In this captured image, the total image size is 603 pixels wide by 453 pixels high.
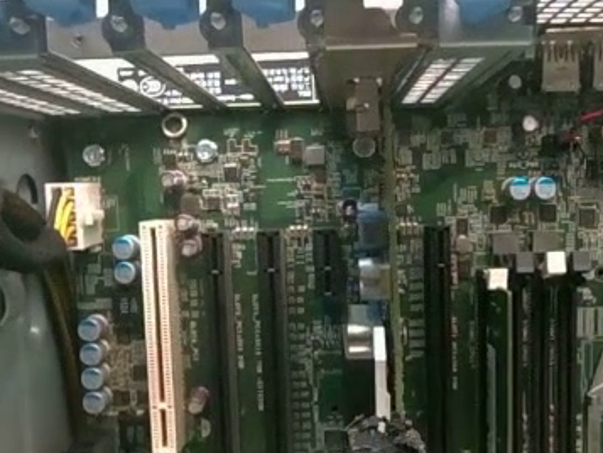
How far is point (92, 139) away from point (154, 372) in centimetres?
8.9

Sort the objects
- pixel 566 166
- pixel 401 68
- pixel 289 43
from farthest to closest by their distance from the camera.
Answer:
pixel 566 166 → pixel 401 68 → pixel 289 43

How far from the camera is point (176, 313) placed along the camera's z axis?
24.9 cm

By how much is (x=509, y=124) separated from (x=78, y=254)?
16.8 centimetres

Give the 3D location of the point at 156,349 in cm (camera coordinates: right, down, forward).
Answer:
(-5.2, 4.4, 24.2)

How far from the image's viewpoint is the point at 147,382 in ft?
0.840

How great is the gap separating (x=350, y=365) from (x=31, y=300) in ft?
0.408

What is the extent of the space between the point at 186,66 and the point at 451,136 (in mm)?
111

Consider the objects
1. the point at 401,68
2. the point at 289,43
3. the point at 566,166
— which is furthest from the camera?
the point at 566,166

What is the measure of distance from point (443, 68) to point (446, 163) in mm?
83

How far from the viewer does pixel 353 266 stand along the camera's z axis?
248mm

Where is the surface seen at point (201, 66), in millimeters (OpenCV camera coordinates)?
(-26, -41, 176)

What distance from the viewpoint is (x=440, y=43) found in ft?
0.453

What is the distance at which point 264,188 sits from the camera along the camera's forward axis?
0.250m

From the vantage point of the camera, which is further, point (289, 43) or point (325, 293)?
point (325, 293)

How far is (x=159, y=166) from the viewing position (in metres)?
0.252

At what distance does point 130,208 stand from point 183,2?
13.5 cm

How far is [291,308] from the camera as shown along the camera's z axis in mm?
252

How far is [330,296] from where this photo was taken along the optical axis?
0.819ft

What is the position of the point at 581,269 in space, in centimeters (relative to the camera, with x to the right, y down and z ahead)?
(9.8, 1.5, 22.6)

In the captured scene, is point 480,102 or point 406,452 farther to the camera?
point 480,102

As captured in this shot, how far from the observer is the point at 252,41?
142 mm
